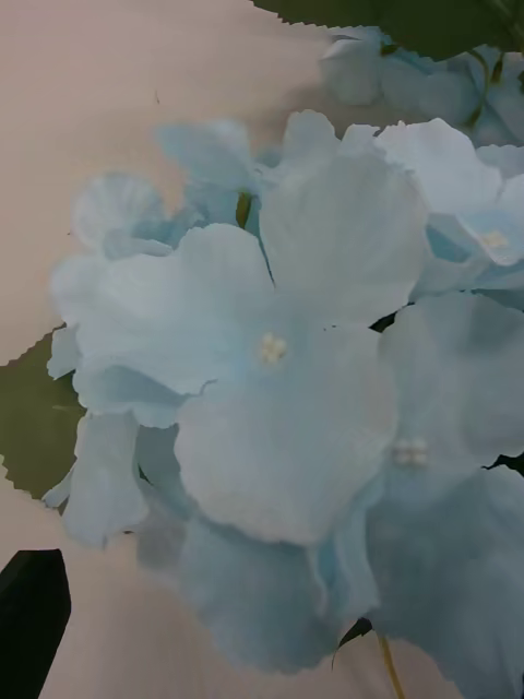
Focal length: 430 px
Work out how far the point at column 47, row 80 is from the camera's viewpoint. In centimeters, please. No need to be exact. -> Estimated at 19 centimeters.
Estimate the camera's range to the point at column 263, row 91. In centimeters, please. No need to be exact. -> It's 20 centimeters away.
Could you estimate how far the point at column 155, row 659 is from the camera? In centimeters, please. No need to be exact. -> It's about 15 centimeters away.
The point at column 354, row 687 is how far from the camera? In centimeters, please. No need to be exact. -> Around 15 centimeters.
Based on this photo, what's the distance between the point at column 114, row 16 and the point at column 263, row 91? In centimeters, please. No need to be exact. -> The distance is about 8 centimeters.
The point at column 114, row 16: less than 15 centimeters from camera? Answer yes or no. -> No
